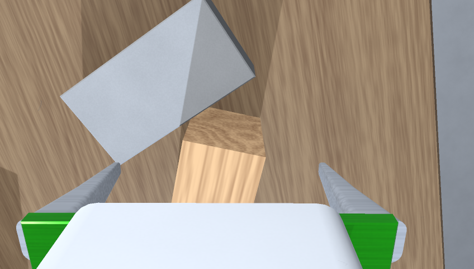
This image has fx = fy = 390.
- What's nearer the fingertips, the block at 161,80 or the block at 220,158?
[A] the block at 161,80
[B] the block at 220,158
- B
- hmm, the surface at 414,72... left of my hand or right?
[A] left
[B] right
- B
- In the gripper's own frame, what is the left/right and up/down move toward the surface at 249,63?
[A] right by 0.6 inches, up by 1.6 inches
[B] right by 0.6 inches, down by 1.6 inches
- A
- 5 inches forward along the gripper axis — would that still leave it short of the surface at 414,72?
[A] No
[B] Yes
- A
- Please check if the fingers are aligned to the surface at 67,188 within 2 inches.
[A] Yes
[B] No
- B
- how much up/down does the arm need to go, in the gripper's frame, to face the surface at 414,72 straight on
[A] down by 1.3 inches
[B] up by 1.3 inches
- B
